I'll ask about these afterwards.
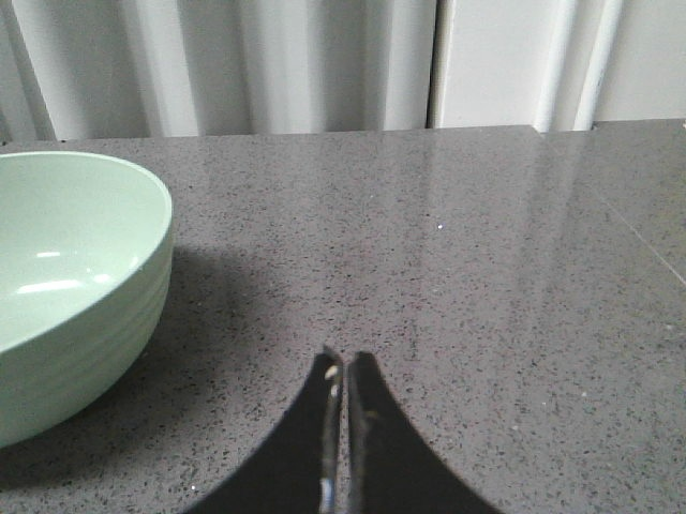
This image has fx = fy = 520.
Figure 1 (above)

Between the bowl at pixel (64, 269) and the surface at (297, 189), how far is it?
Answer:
214 mm.
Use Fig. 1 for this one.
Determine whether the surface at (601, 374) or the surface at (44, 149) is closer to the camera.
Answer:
The surface at (601, 374).
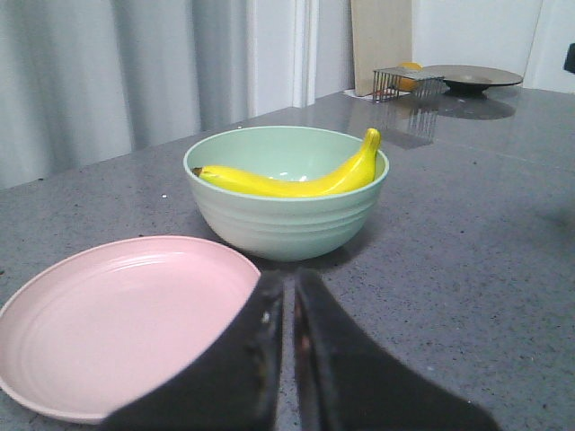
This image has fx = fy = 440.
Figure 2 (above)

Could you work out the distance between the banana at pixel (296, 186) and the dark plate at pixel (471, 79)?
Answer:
911 mm.
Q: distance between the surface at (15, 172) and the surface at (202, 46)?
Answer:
354 mm.
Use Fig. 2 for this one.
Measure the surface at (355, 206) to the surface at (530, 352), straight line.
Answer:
171 mm.
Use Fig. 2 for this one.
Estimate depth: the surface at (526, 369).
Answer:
325 mm.
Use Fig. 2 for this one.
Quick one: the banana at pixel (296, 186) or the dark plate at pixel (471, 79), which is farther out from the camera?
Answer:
The dark plate.
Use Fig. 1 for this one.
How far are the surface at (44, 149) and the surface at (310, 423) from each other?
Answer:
607 mm.
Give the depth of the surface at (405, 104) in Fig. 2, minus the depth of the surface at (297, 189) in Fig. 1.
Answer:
523 mm.
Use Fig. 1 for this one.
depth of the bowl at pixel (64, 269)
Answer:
358 mm.
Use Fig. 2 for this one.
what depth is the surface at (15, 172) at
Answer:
581 mm.
